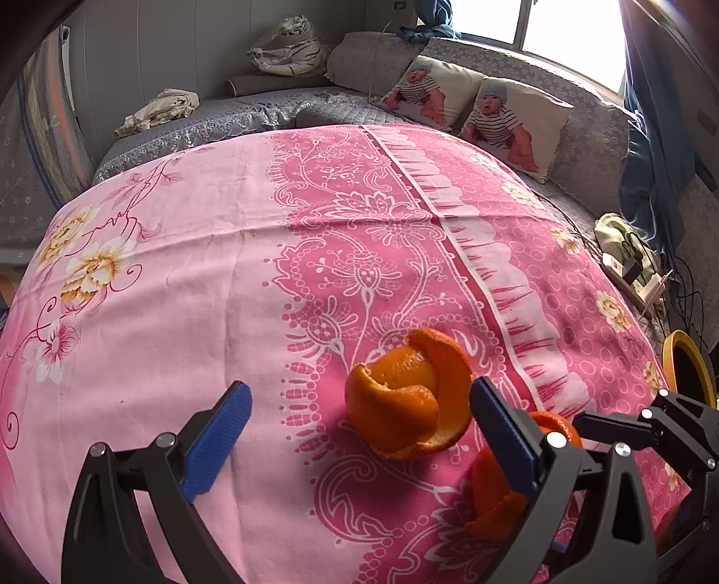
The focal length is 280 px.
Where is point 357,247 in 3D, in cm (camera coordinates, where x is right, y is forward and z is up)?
(-0.1, 18.8, 4.0)

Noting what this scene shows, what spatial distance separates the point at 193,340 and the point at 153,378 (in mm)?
33

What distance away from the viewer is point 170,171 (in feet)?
0.810

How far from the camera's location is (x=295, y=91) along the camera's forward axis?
1.276 metres

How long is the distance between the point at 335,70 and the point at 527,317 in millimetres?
2062

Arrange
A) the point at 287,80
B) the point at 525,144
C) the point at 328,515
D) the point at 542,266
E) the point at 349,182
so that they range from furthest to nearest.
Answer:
the point at 287,80 > the point at 525,144 > the point at 349,182 > the point at 542,266 > the point at 328,515

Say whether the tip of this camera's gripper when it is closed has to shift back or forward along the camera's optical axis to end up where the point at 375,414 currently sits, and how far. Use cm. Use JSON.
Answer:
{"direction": "back", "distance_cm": 2.9}

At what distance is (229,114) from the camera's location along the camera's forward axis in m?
0.870

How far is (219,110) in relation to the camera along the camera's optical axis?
96.2 cm

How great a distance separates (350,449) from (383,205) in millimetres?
188

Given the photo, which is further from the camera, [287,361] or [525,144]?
[525,144]

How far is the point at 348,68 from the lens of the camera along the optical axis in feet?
4.331

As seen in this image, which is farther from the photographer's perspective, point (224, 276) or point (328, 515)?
point (224, 276)

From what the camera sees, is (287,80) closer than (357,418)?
No

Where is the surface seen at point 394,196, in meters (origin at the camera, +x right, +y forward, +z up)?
(0.031, 0.232, 0.097)

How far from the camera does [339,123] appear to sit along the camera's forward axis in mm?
810

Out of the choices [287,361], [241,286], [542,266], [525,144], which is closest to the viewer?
[287,361]

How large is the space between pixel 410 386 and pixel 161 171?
364 mm

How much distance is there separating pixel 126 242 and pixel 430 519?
29.4 centimetres

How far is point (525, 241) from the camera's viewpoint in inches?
8.28

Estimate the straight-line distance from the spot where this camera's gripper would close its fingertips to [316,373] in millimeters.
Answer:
22

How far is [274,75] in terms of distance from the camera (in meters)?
1.265

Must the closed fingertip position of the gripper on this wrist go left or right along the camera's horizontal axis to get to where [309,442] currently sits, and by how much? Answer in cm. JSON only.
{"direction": "left", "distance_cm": 2.3}

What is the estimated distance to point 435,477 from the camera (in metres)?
0.107

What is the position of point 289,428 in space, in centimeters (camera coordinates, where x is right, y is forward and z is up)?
(-3.2, 11.6, -5.7)

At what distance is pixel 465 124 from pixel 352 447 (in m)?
1.134

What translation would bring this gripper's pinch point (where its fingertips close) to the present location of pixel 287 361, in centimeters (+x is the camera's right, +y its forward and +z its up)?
(-3.7, 0.6, 0.6)
